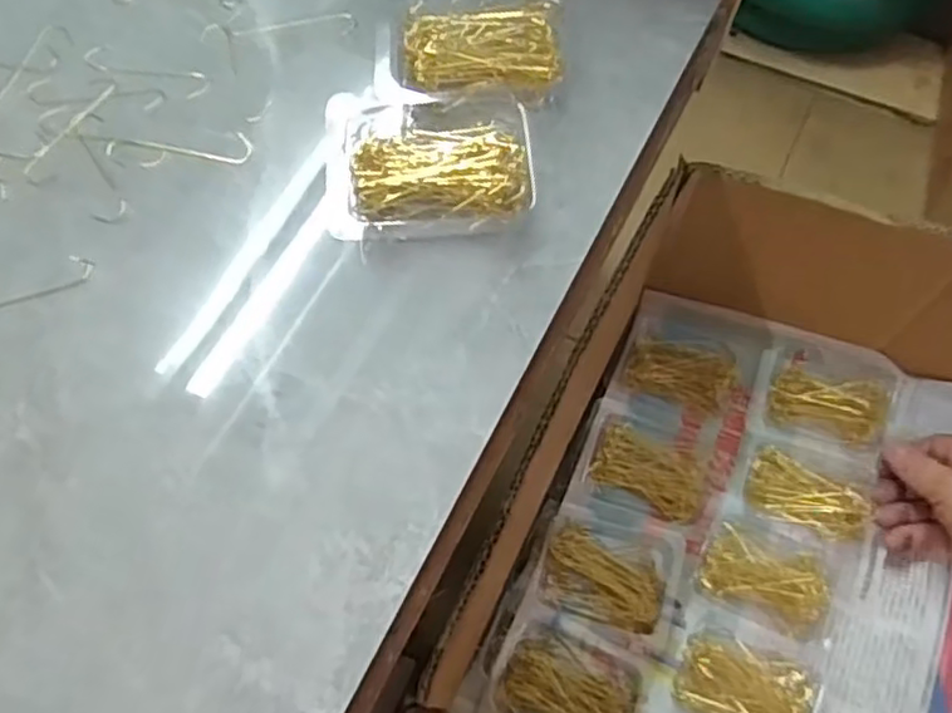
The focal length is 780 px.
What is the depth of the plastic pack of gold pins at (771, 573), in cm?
47.5
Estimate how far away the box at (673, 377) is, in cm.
54.6
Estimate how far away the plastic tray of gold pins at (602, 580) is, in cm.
48.7
